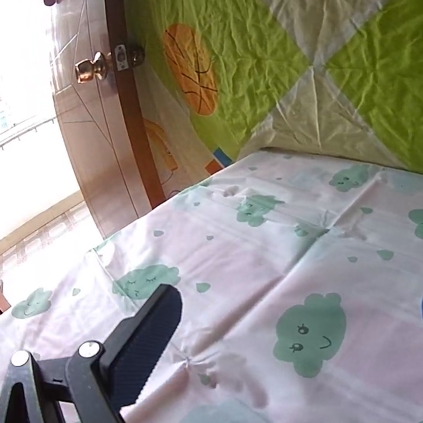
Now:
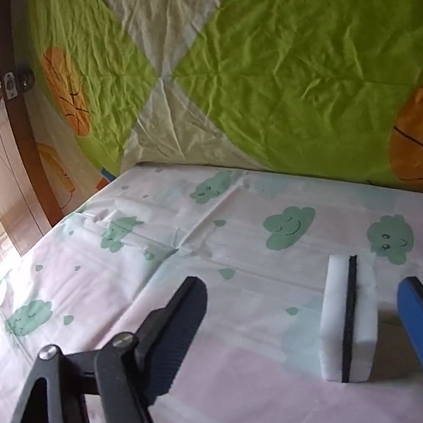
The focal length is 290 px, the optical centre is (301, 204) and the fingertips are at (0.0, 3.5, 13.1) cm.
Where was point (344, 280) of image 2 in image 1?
out of view
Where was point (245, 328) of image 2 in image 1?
[408, 305]
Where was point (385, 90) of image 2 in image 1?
out of view
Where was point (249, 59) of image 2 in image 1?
[408, 63]
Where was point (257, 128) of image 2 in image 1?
[406, 127]
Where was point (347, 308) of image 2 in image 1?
out of view
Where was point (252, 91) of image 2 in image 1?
[407, 92]
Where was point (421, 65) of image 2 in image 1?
out of view
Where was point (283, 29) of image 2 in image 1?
out of view
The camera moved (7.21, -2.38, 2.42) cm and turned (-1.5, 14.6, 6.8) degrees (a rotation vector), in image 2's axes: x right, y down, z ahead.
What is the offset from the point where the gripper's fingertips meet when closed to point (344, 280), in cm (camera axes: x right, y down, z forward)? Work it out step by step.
Same point in image 1: out of view, so can't triangulate
Depth by eye ≈ 14.7 cm
Right of the camera ≈ 2.3 cm
Down from the camera ≈ 4.0 cm
From the fingertips = (right, down, depth) - fingertips = (2.3, 4.0, 14.7) - (0.0, 3.5, 13.1) = (2.3, 0.5, 1.6) cm
Is that point where the fingertips would close? maybe
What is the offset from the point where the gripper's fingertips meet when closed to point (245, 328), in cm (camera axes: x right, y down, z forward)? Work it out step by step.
Same point in image 1: (408, 305)
Lens distortion: too large to triangulate
Depth by eye ≈ 18.2 cm
Right of the camera ≈ -3.8 cm
Down from the camera ≈ 8.4 cm
From the fingertips = (right, down, depth) - fingertips = (-3.8, 8.4, 18.2) - (0.0, 3.5, 13.1) = (-3.8, 4.9, 5.1) cm
Is that point where the fingertips would close? no
